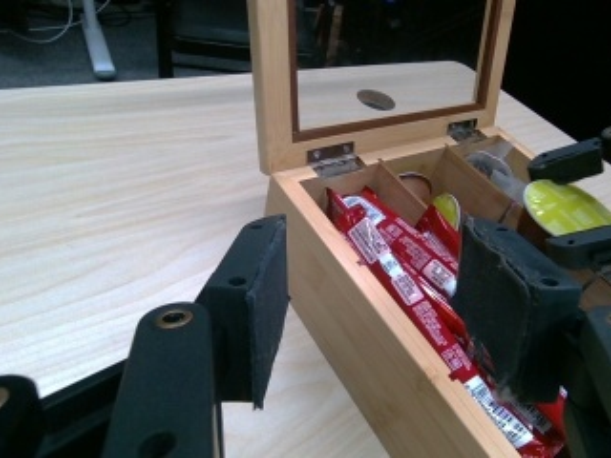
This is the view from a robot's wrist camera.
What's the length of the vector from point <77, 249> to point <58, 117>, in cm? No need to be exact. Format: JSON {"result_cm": 16}
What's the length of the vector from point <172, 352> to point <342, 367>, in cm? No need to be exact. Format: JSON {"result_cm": 19}
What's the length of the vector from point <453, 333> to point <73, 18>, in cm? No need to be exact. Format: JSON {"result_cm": 213}
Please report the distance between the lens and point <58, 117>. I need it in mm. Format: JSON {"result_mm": 370}
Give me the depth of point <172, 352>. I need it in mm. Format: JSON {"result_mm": 63}
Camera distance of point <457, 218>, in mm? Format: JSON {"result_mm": 281}
